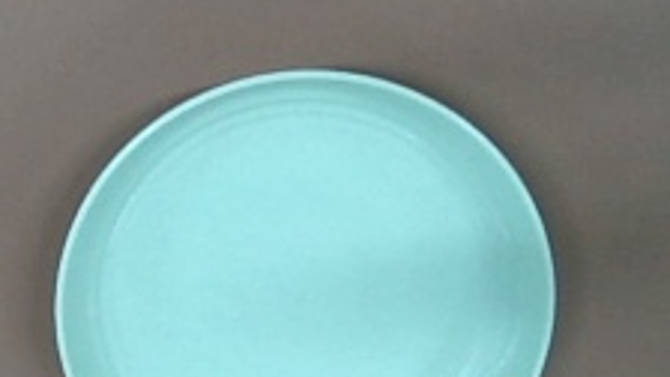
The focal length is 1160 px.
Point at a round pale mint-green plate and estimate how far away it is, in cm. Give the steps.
Location: (306, 279)
Edge pixels: (58, 305), (551, 305)
Apparent size = 551 - 58 = 493 px
Physical size ~ 19.7 cm
Distance = focal length * physical size / apparent size = 1160 * 19.7 / 493 = 46.4 cm
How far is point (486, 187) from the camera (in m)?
0.46
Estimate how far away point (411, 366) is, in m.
0.49
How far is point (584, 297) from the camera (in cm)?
48.6
